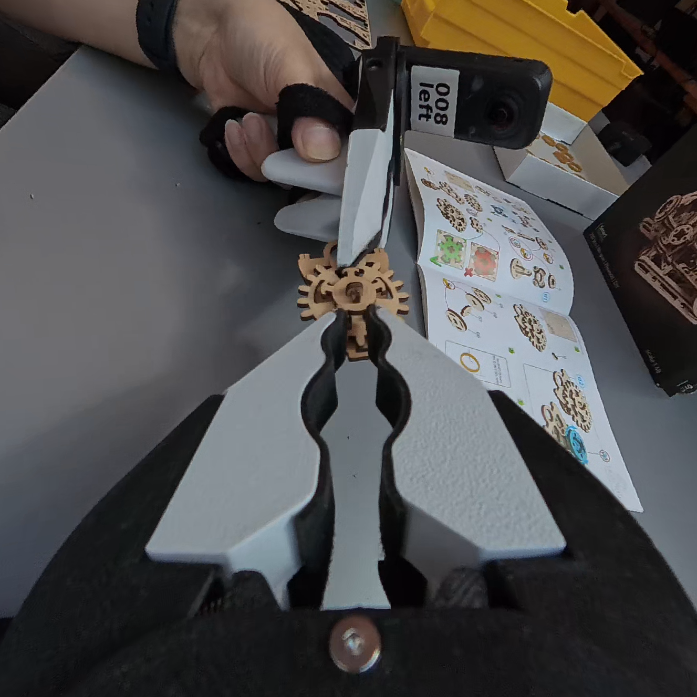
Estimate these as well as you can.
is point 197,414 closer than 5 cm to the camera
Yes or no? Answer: No.
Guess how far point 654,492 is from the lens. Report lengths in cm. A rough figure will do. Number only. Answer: 26
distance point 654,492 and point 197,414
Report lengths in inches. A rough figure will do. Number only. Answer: 12
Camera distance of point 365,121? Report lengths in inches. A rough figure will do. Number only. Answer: 7
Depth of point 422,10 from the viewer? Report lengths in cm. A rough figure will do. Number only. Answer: 50
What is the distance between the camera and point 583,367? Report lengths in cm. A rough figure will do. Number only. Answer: 30
